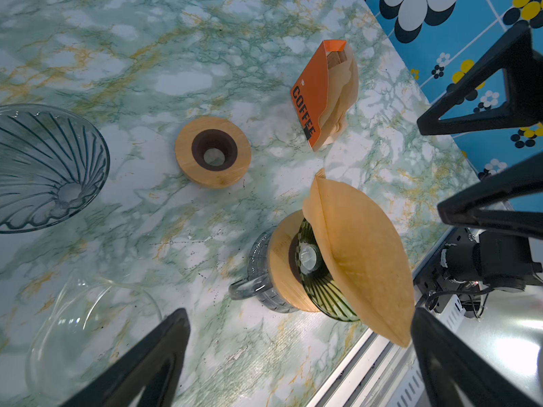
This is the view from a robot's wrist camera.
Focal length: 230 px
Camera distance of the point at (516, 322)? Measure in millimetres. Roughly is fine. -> 439 mm
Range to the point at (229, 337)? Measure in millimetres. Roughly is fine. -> 303 mm
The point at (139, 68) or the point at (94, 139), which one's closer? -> the point at (94, 139)
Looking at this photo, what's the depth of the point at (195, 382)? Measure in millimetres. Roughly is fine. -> 285 mm
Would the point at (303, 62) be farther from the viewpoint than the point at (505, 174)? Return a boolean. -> true
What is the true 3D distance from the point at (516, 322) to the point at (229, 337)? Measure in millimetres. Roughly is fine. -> 593 mm
